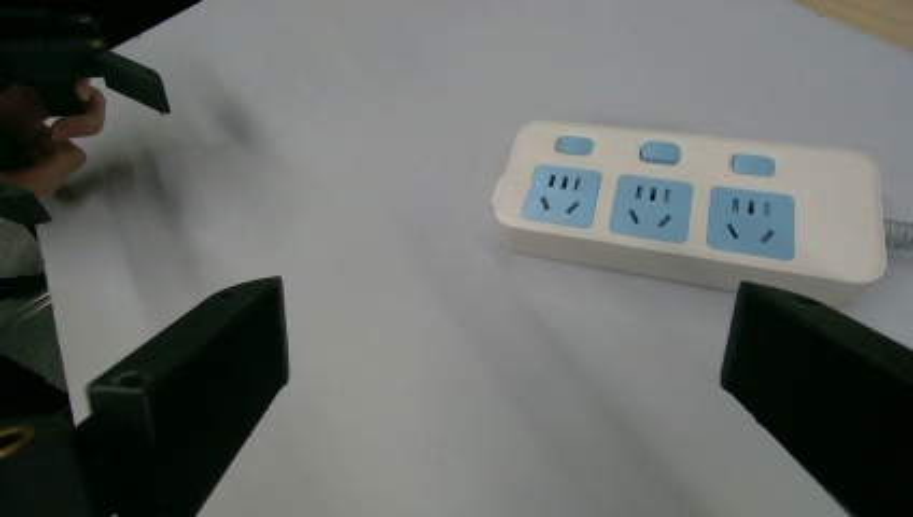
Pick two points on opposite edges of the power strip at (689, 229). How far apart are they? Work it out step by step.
Real size ≈ 7.4 cm
Edges: (684, 282), (699, 136)
Apparent size = √((699 - 684)² + (282 - 136)²) = 147 px
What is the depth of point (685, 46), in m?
0.298
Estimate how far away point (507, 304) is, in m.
0.243
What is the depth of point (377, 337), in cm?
25.0
